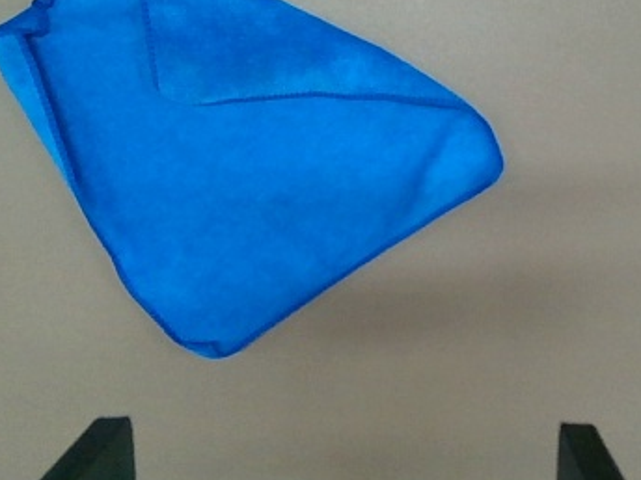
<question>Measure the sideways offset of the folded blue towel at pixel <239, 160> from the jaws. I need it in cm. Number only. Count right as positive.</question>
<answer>-10.5</answer>
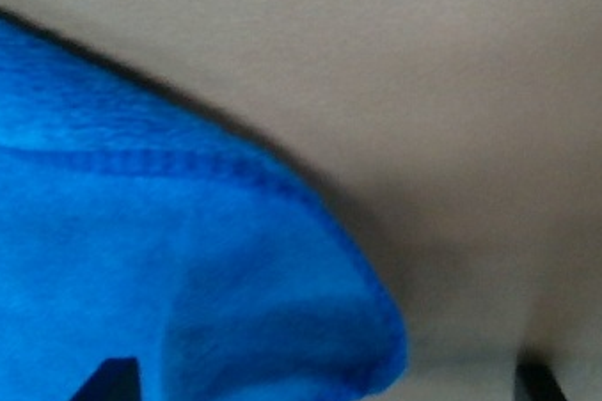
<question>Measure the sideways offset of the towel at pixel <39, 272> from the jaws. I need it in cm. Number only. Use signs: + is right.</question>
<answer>-7.3</answer>
